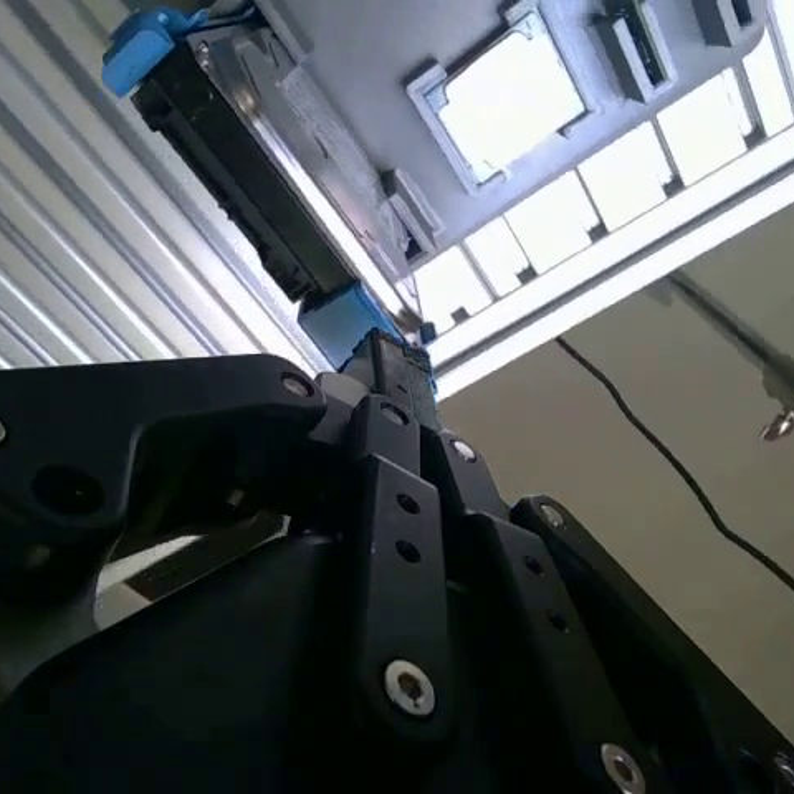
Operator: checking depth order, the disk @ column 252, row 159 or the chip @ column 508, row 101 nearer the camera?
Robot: disk
